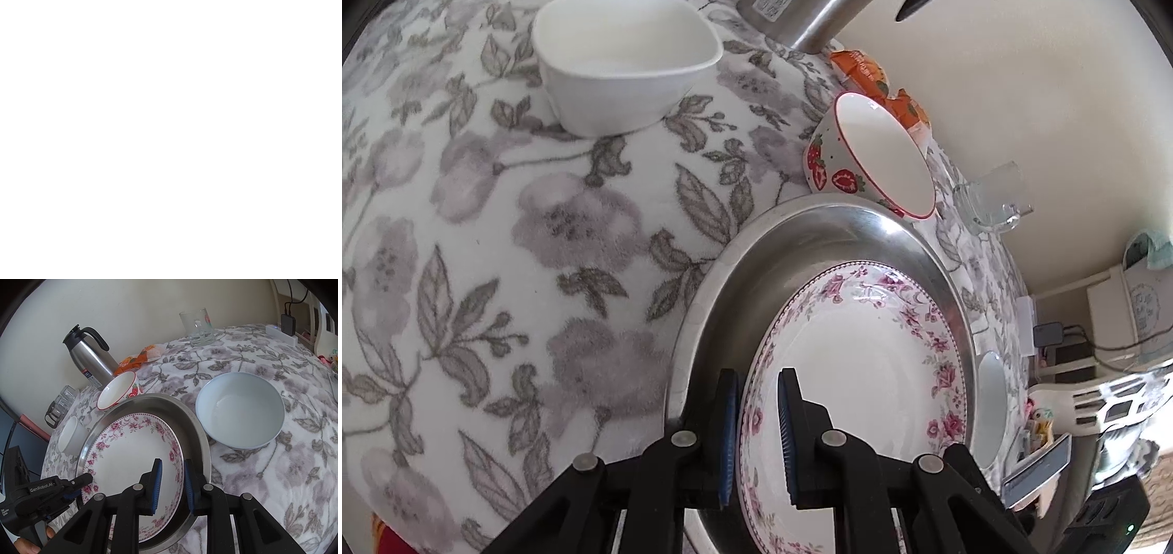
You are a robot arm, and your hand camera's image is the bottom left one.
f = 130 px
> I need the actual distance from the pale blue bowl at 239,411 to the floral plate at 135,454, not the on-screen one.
17.2 centimetres
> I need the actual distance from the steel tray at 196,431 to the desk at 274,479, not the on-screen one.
12.6 centimetres
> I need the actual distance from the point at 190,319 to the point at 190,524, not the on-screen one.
41.3 centimetres
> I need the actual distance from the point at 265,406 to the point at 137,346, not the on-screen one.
53.6 centimetres
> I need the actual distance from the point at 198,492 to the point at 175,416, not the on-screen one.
10.8 centimetres
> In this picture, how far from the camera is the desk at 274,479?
11.9 centimetres
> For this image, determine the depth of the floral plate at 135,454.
19.9 centimetres
